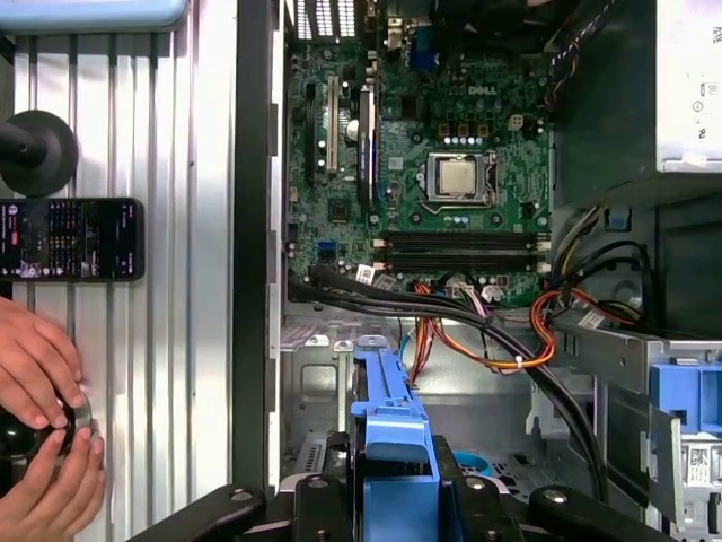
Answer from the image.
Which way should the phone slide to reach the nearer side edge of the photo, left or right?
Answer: left
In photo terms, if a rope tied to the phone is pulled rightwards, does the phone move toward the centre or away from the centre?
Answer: toward the centre
